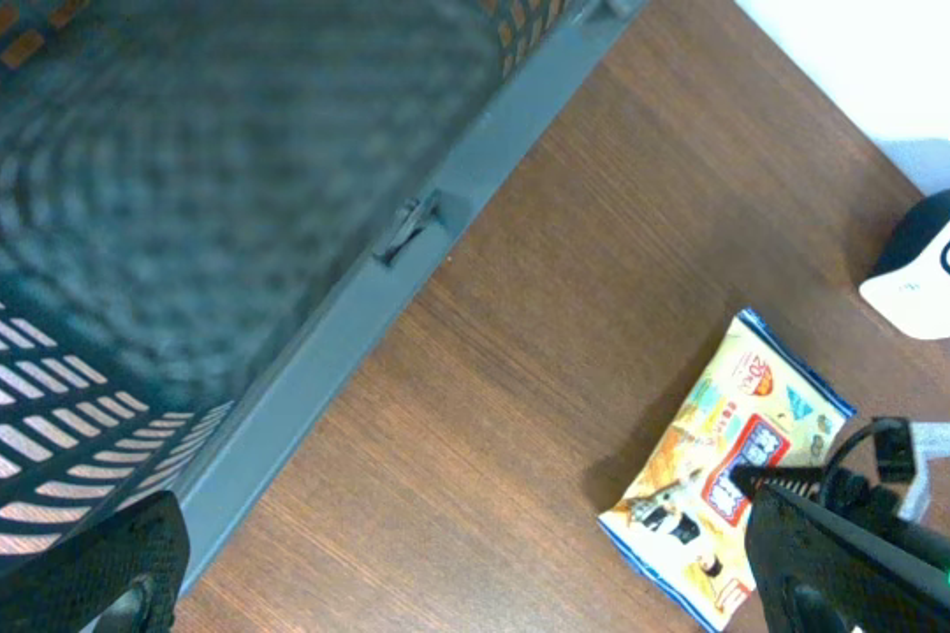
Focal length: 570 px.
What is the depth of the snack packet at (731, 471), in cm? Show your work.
True size ≈ 23.4 cm
Endpoints: (655, 583), (805, 364)
Size in pixels = √((805 − 655)² + (583 − 364)²) = 265 px
Distance from the camera = focal length × true size / size in pixels = 570 × 23.4 / 265 = 50.3 cm
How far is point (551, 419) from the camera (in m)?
0.45
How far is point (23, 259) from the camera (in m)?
0.35
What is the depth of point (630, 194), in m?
0.49
